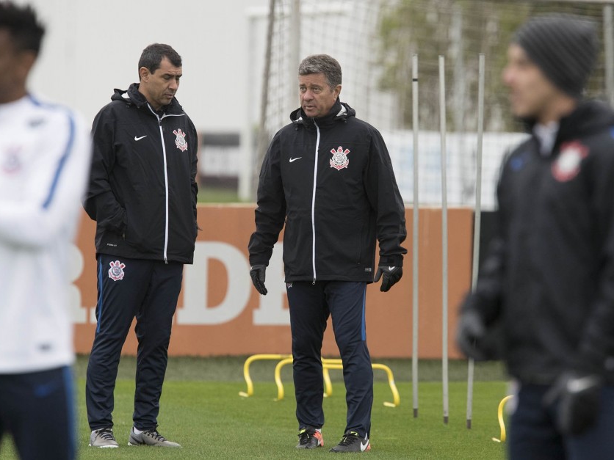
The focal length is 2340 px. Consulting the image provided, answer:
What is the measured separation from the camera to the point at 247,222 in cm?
2108

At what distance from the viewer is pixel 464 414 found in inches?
651

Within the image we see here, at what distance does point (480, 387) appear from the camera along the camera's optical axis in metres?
19.6

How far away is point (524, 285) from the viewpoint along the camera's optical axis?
6005 mm

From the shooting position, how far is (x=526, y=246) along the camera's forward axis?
6013mm

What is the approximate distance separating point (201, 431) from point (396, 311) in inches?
269

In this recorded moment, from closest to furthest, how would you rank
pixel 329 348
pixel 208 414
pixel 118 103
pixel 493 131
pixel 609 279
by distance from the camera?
pixel 609 279 < pixel 118 103 < pixel 208 414 < pixel 329 348 < pixel 493 131

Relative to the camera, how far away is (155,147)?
13029 mm

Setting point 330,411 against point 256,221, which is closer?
point 256,221

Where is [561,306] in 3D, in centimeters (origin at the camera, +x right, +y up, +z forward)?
(63, -19, 583)

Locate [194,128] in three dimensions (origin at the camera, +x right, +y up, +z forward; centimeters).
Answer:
(-66, 59, 1373)

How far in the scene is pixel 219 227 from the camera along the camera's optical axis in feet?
69.0

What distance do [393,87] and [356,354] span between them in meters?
19.1

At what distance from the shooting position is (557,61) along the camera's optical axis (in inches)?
238

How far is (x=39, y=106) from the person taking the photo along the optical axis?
609 centimetres

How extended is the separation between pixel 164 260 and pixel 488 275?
22.0 feet

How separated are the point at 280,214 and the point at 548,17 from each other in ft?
25.0

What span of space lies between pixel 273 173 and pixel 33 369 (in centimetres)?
783

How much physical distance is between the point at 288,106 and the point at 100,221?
820 centimetres

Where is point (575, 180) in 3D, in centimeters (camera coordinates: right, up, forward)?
(67, 12, 585)

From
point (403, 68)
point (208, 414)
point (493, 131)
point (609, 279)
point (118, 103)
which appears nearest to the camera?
point (609, 279)

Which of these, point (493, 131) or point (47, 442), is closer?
point (47, 442)

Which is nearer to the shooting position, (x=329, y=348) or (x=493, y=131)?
(x=329, y=348)
